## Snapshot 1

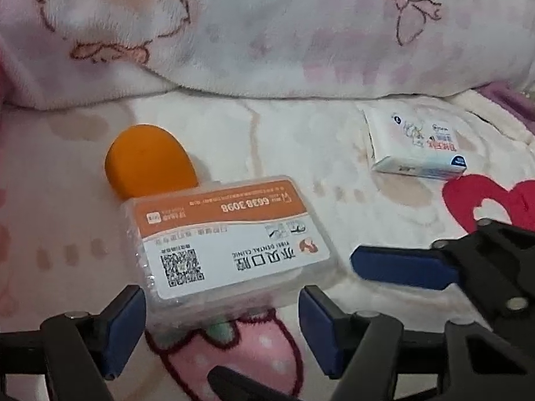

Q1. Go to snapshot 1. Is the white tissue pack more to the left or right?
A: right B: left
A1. A

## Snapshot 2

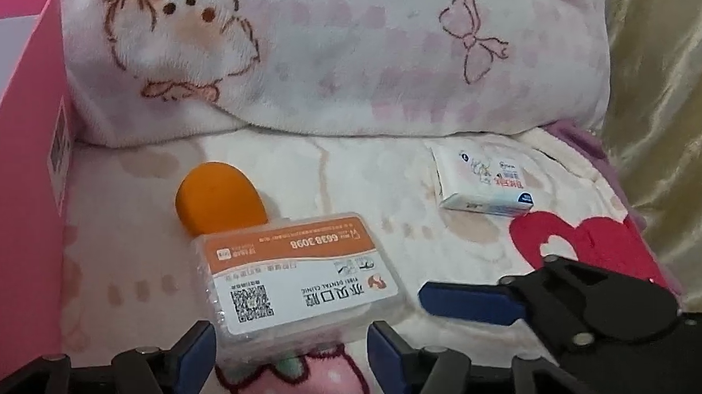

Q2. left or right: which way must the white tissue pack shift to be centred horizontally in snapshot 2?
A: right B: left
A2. B

